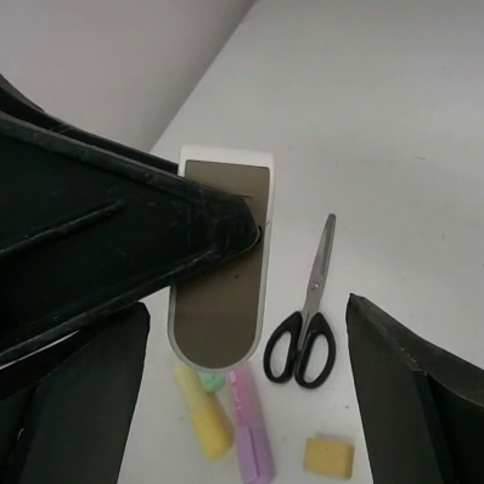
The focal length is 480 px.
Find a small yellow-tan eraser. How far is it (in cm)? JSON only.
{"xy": [327, 457], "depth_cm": 33.0}
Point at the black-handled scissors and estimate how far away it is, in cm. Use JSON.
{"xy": [305, 324], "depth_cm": 39.9}
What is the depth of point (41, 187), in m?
0.114
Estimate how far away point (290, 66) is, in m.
0.580
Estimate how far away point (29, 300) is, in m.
0.117
